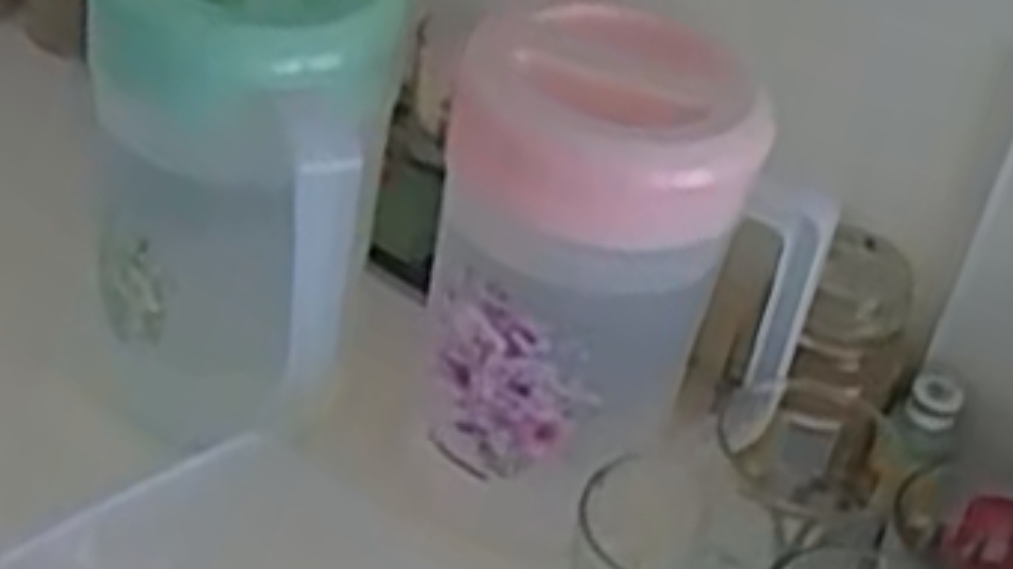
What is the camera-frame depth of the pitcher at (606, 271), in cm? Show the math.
Opposite edges: (561, 0), (561, 546)
True size across the view: about 22.5 cm
Apparent size = 546 - 0 = 546 px
Focal length: about 1850 px
Depth = focal length * true size / apparent size = 1850 * 22.5 / 546 = 76.2 cm
